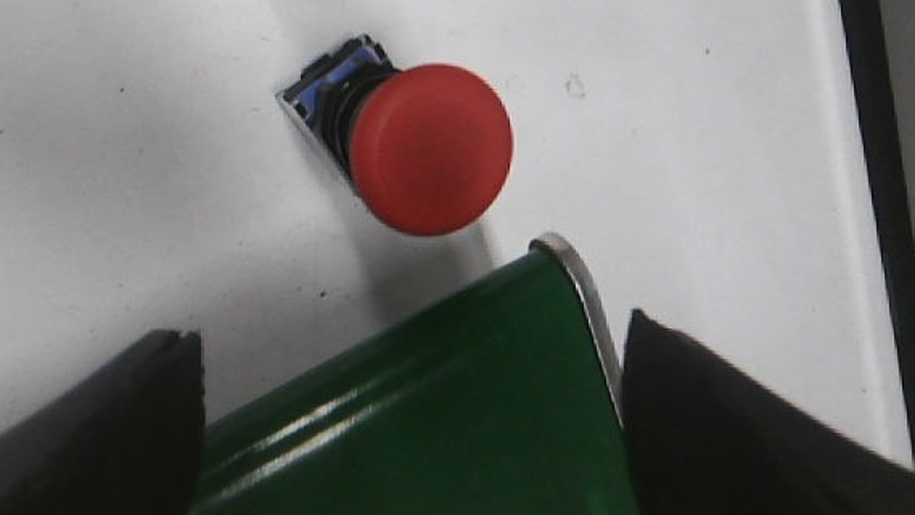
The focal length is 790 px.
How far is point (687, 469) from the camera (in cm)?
10.0
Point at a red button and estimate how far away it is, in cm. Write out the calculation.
Position in the image: (431, 137)
Edge pixels: (430, 65), (430, 234)
Size in the image = 234 − 65 = 169 px
Real size ≈ 3.7 cm
Distance from the camera = focal length × real size ÷ size in the image = 790 × 3.7 ÷ 169 = 17.3 cm
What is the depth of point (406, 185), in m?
0.171
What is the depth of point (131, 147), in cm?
21.9
